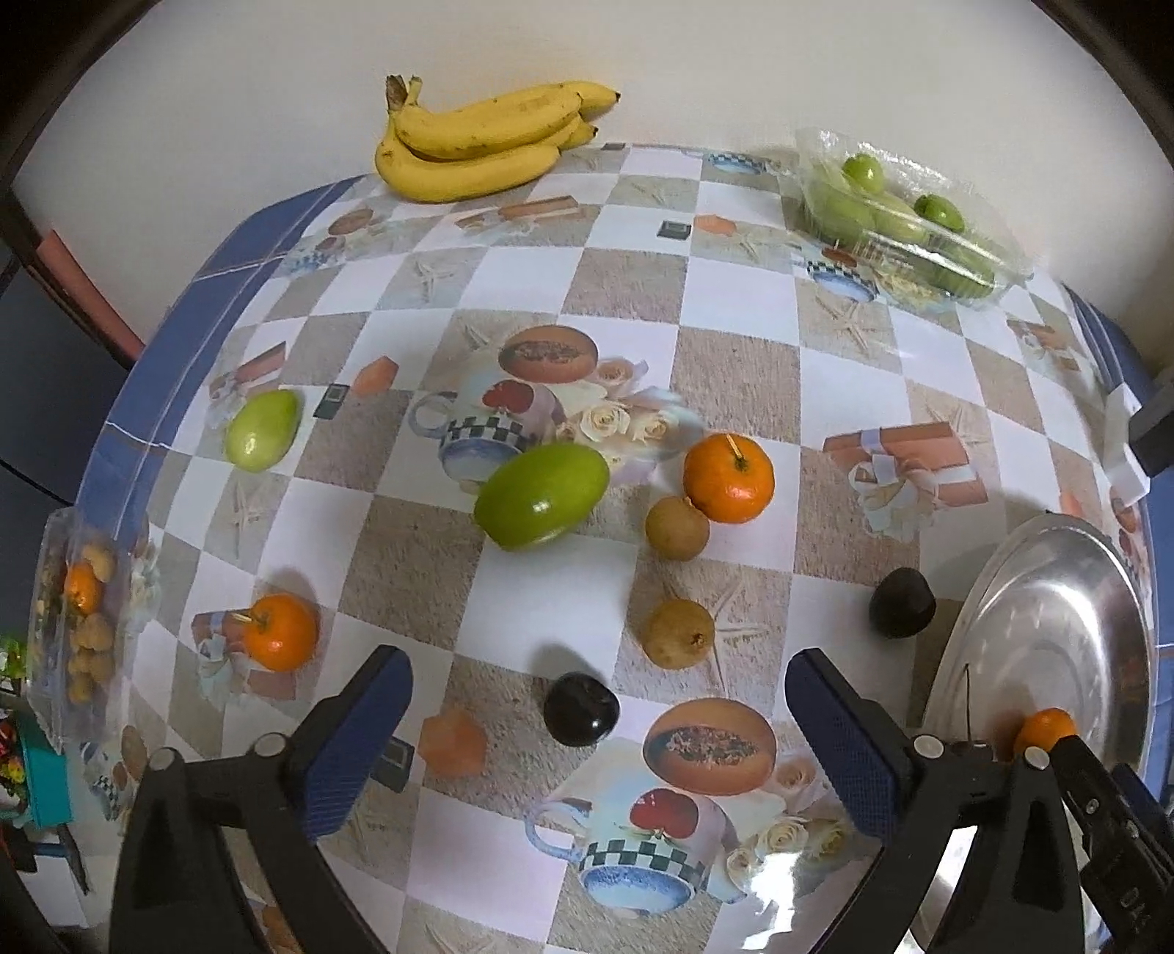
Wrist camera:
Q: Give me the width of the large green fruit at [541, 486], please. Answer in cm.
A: 3.5
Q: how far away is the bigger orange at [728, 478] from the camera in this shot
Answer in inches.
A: 6.4
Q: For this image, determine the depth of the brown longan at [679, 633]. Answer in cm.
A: 15.2
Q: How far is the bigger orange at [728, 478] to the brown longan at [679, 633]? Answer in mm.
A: 60
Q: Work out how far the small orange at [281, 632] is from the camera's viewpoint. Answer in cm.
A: 15.8
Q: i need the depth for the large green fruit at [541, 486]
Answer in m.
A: 0.166
